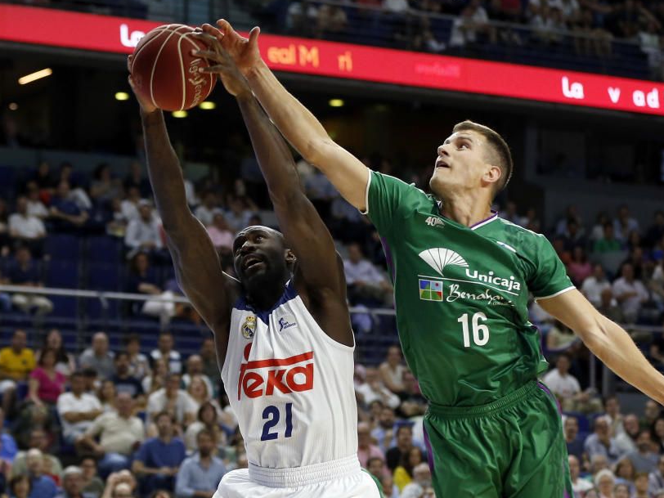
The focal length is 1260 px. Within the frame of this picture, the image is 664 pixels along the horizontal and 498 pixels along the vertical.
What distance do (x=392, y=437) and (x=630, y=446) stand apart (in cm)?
306

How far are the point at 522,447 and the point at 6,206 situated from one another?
11063mm

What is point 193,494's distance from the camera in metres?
10.5

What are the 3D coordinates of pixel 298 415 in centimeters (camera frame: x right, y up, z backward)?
(-12, -62, -469)

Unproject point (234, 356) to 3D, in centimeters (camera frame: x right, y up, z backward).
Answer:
(-37, -41, -482)

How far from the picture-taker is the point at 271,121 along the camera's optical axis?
4.72m

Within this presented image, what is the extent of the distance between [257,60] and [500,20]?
1570cm

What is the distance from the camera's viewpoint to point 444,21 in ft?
60.4

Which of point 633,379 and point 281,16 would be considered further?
point 281,16

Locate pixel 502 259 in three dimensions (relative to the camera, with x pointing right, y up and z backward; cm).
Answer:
(63, -4, -466)

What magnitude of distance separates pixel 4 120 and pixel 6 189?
311cm

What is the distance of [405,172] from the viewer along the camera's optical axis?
70.4 feet

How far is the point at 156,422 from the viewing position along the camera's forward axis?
11.0 meters

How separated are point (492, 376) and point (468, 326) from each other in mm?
206

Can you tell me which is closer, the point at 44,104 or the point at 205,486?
the point at 205,486

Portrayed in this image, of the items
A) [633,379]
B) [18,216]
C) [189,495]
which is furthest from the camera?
[18,216]

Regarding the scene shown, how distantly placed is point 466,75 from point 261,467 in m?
14.1

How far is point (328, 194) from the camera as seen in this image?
17954 mm

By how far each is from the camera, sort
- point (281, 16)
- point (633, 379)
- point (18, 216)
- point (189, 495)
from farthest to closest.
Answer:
point (281, 16) → point (18, 216) → point (189, 495) → point (633, 379)

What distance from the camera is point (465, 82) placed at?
18.2 meters

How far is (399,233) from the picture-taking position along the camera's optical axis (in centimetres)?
471

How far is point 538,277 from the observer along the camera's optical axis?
4731 millimetres
